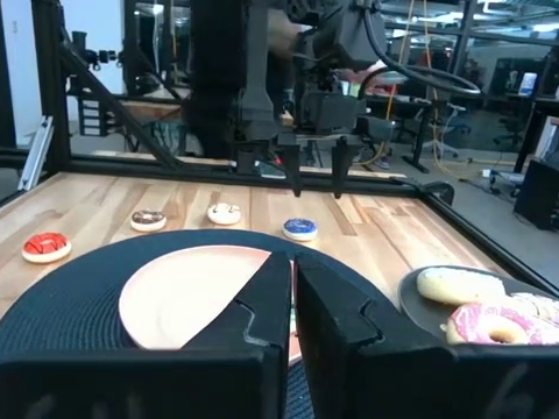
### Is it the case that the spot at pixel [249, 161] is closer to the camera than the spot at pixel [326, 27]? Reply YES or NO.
NO

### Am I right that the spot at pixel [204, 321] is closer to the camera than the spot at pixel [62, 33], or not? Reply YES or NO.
YES

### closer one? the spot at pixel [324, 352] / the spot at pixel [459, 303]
the spot at pixel [324, 352]

